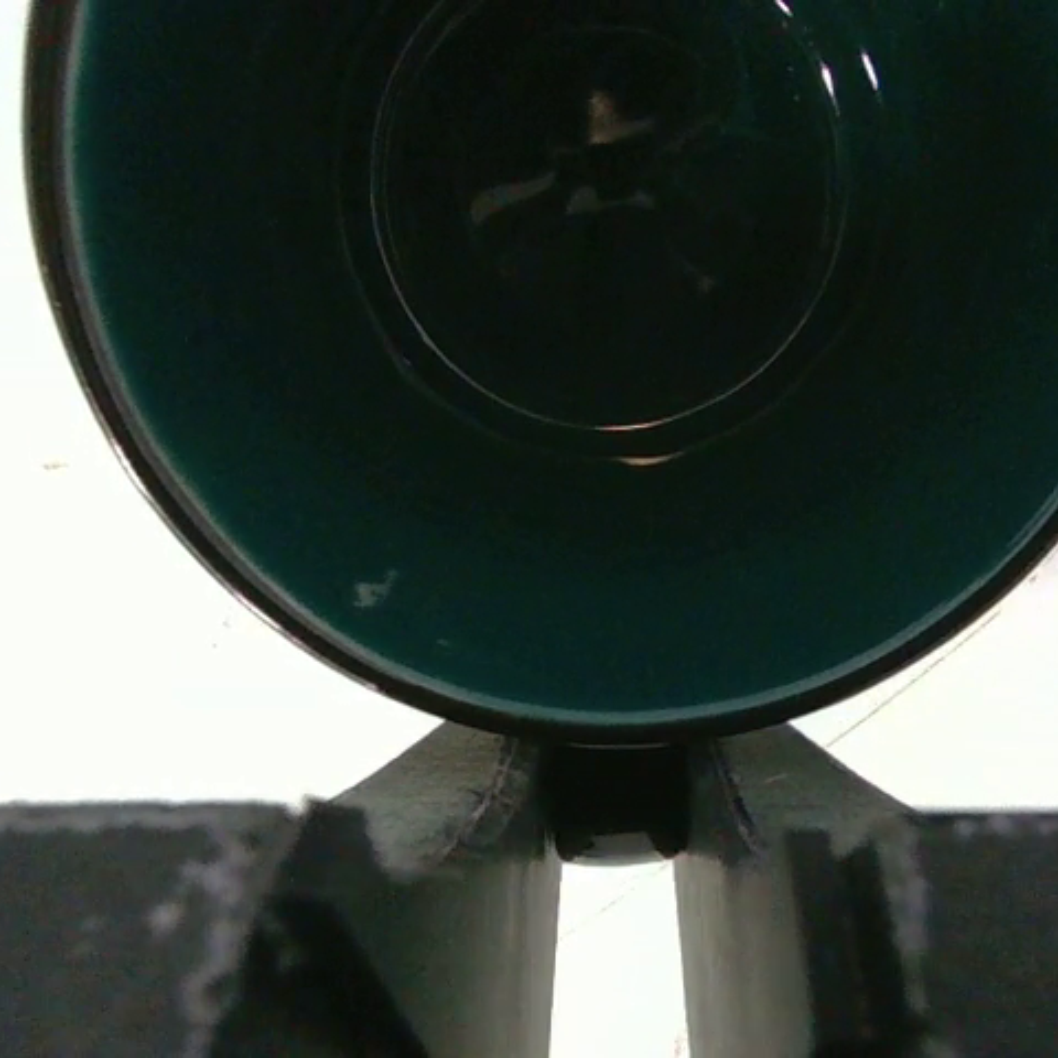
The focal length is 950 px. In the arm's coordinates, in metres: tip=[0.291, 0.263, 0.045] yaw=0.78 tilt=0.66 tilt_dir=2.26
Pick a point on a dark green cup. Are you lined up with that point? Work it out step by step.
Dark green cup: at (622, 314)
Spot straight below the gripper: (617, 642)
Offset right in the picture ≈ 0.002 m
Offset up in the picture ≈ 0.050 m
Picture right, in the arm's axes = (cos(yaw), sin(yaw)) = (cos(0.78), sin(0.78)) = (0.711, 0.703)
Picture up, in the arm's axes = (-sin(yaw), cos(yaw)) = (-0.703, 0.711)
Move = offset right * picture right + offset up * picture up = 0.002 * (0.711, 0.703) + 0.050 * (-0.703, 0.711) = (-0.034, 0.037) m
Target = tip + move = (0.291, 0.263) + (-0.034, 0.037) = (0.257, 0.300) m
Distance to move = sqrt((-0.034)^2 + 0.037^2) = 0.050 m
Lined up (within 0.02 m)? 0.050 >= 0.02, so no
